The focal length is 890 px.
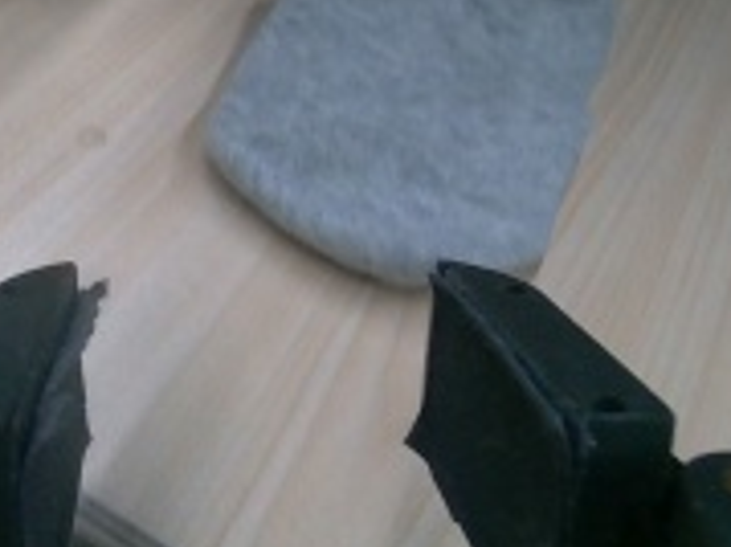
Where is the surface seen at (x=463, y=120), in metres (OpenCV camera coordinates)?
(0.021, -0.035, 0.212)

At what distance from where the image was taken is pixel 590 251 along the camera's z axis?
20.4 cm

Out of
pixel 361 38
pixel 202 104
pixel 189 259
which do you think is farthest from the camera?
pixel 361 38

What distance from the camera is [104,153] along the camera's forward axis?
0.563ft

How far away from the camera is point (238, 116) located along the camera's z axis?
18.5 centimetres

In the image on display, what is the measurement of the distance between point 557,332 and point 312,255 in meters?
0.090

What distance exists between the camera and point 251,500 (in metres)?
0.141

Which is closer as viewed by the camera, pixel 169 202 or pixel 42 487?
pixel 42 487

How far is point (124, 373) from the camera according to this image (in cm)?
14.5

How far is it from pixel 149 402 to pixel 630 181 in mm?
132

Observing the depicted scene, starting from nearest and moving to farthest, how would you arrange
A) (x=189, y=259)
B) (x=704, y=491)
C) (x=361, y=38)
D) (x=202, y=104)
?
1. (x=704, y=491)
2. (x=189, y=259)
3. (x=202, y=104)
4. (x=361, y=38)

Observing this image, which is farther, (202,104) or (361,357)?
(202,104)

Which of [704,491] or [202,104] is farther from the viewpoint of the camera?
[202,104]

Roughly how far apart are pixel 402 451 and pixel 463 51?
4.49 inches

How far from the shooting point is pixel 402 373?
0.167 m

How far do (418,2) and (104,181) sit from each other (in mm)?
105

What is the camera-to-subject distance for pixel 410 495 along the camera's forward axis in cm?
15.3

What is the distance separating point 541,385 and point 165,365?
84mm

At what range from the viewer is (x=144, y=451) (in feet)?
0.456

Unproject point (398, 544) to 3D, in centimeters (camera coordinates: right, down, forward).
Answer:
(0.5, 4.4, 14.7)

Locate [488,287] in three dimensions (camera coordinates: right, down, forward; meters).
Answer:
(0.012, 0.002, 0.100)

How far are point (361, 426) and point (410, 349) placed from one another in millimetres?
21

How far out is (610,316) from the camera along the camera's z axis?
195 mm
